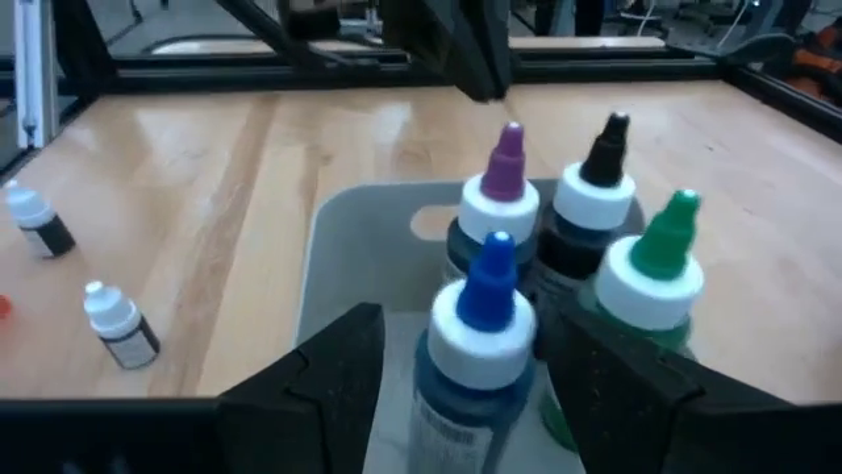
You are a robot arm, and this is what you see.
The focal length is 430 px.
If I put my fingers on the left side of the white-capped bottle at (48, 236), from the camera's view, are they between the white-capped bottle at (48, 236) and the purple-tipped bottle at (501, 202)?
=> no
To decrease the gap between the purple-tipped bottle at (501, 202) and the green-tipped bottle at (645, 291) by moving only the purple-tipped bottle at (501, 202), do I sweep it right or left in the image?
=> right
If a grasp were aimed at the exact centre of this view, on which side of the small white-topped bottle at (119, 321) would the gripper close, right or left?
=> right
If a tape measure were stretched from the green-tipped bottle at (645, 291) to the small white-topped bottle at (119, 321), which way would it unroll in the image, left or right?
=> left
